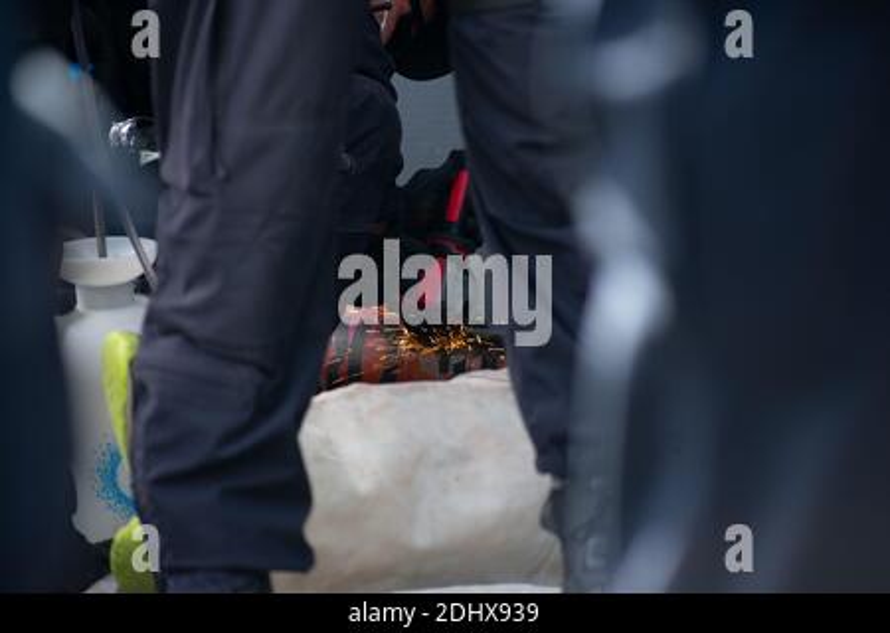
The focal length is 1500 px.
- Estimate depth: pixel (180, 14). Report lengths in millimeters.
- 1915 millimeters.
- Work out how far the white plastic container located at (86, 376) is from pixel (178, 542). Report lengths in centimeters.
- 35.2 centimeters.
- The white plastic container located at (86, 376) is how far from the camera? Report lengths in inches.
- 82.3 inches.
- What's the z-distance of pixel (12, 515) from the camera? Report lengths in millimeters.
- 1934 millimeters.
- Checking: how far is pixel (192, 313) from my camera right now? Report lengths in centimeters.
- 185.6 centimeters.
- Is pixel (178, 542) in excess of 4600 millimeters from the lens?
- Nope.
